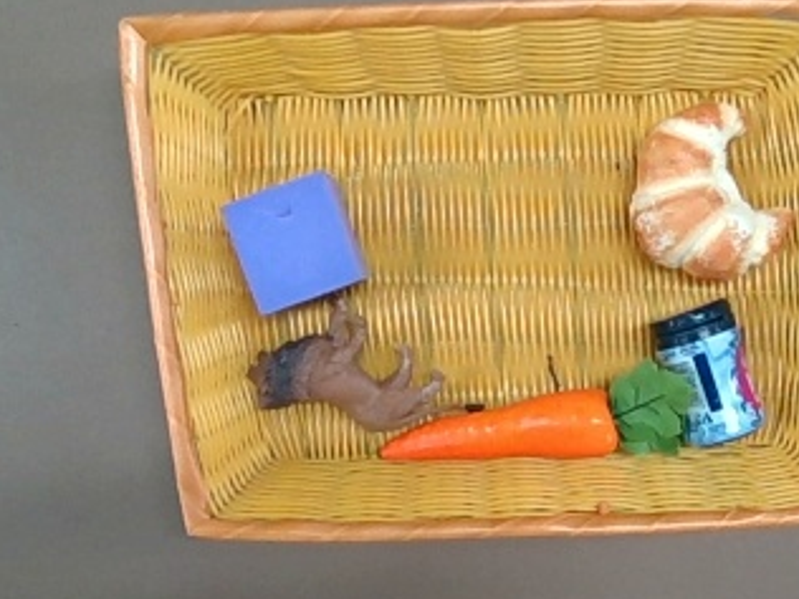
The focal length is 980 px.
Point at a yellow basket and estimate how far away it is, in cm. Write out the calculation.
Position in the image: (170, 281)
Opposite edges: (492, 2), (513, 535)
Apparent span = sqrt((513 - 492)**2 + (535 - 2)**2) = 533 px
Actual span ~ 28.6 cm
Distance from the camera = focal length * actual span / apparent span = 980 * 28.6 / 533 = 52.6 cm
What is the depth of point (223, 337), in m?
0.572
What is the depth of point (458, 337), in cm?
59.6
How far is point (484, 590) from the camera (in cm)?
62.1
